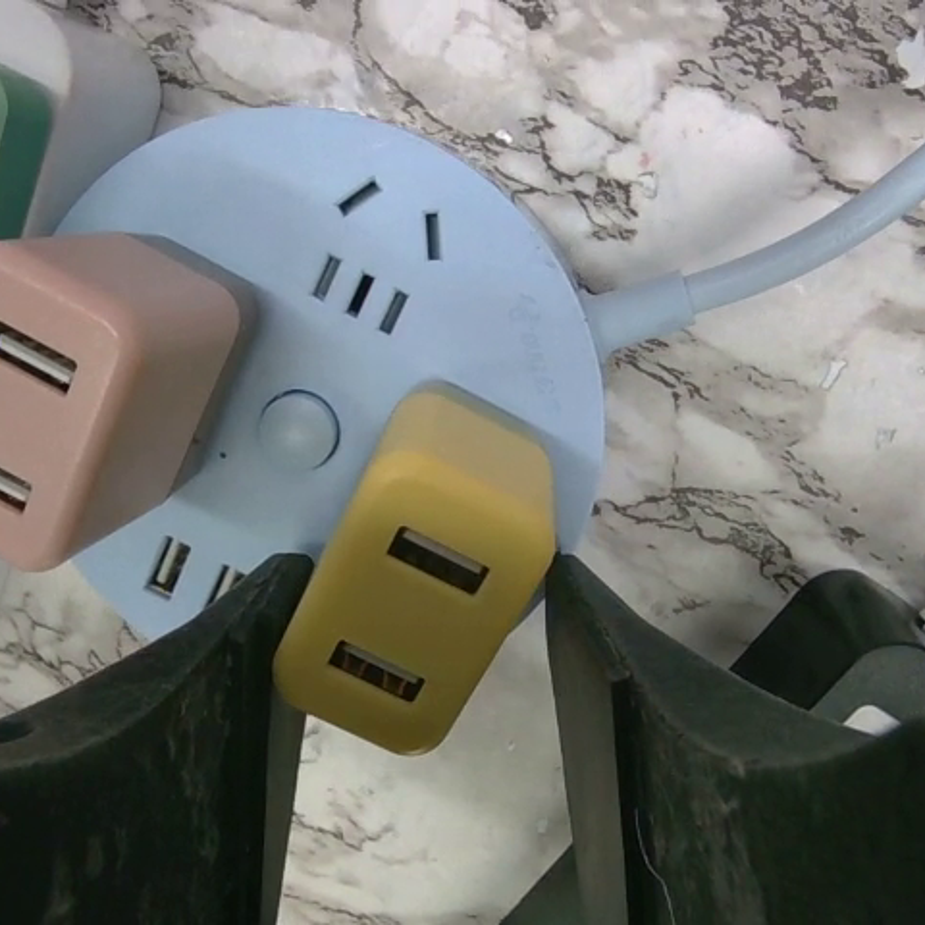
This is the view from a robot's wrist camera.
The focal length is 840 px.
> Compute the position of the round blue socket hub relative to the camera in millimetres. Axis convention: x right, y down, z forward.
(-8, -31, 138)
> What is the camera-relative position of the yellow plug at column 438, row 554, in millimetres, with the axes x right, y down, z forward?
(-2, 11, 109)
